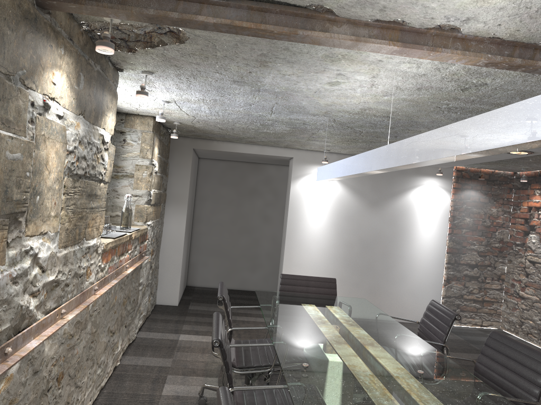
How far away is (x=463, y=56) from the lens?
1.83m

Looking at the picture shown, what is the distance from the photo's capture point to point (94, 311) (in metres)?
2.90

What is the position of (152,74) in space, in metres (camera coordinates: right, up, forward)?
(-0.73, 0.80, 2.91)

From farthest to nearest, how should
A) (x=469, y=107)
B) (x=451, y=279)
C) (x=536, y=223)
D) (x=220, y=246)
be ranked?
(x=220, y=246) > (x=451, y=279) > (x=536, y=223) > (x=469, y=107)

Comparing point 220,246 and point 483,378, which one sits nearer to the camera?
point 483,378

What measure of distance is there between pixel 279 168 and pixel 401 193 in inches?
80.6

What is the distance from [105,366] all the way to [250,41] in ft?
7.97

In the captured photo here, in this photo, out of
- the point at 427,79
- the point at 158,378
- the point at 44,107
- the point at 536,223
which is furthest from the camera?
the point at 536,223

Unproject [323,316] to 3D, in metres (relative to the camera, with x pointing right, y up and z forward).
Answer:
(0.34, -0.75, 3.06)

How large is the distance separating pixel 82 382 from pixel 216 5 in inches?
87.1

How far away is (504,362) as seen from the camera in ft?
7.79

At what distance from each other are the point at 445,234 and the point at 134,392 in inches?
179

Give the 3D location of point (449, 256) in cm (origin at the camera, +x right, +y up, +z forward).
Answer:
(236, -71, 617)

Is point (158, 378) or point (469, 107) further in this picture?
point (158, 378)

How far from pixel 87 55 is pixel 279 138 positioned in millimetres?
3184

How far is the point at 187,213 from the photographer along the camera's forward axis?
6.13m

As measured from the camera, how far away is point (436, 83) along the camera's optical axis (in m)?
2.54

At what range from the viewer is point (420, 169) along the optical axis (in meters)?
6.25

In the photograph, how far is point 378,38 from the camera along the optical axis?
6.01 ft

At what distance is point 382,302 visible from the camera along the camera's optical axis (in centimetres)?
621

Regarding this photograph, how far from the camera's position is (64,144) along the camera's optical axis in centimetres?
208

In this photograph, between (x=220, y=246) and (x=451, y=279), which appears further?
(x=220, y=246)

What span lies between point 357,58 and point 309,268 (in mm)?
4159
